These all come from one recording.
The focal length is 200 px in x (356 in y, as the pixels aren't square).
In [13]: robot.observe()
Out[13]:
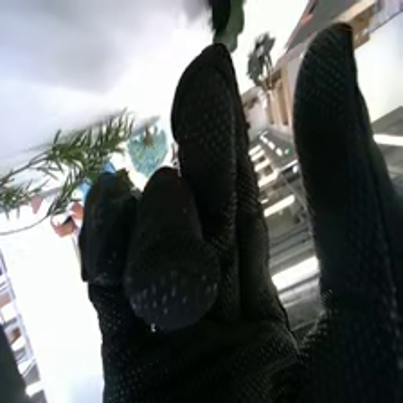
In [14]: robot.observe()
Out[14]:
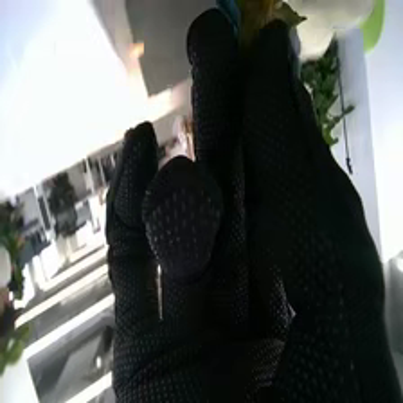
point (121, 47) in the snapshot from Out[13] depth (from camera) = 3.6 in
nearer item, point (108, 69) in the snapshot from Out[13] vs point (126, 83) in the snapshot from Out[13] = Point (108, 69) in the snapshot from Out[13]
